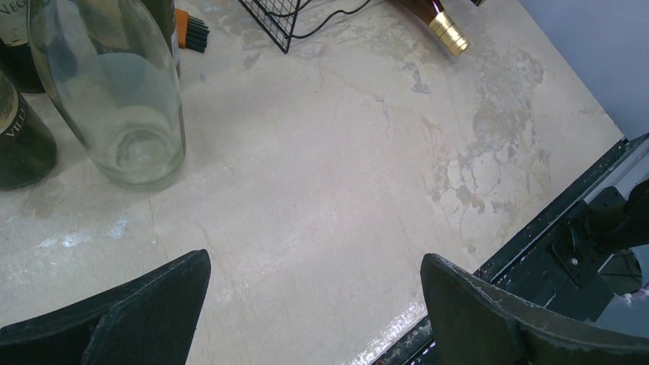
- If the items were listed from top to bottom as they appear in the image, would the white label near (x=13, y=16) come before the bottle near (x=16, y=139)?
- yes
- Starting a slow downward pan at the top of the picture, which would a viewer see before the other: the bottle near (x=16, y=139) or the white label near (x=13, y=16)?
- the white label
